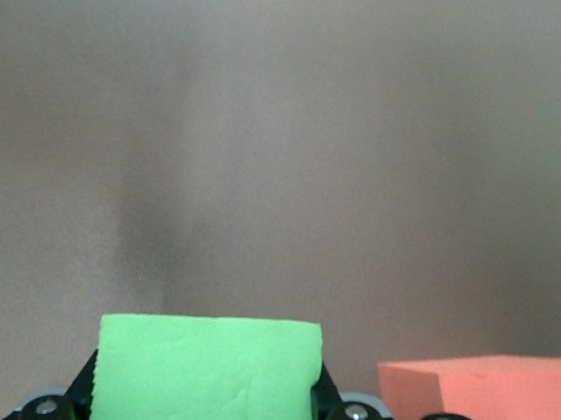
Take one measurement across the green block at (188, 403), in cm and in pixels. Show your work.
Physical span: about 5.4 cm
Endpoints: (93, 400), (310, 408)
Span in pixels = sqrt((310 - 93)^2 + (408 - 400)^2) = 217 px
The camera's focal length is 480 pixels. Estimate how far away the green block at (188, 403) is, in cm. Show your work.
Distance = focal length * physical span / span in pixels = 480 * 5.4 / 217 = 11.9 cm
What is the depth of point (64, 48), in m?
0.247
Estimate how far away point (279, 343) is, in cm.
12.5
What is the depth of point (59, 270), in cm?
21.4
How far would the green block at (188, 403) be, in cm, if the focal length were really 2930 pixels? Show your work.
Distance = focal length * physical span / span in pixels = 2930 * 5.4 / 217 = 72.9 cm
